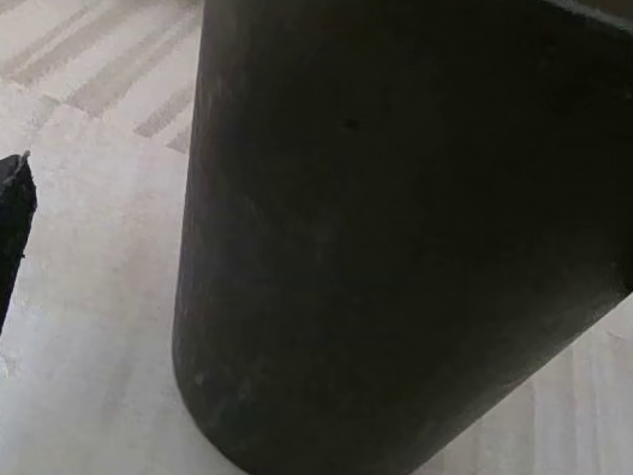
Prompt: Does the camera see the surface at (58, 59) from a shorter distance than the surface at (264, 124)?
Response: no

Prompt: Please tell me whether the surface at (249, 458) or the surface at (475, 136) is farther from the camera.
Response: the surface at (249, 458)

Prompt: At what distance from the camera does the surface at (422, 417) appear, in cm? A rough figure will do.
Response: about 13 cm

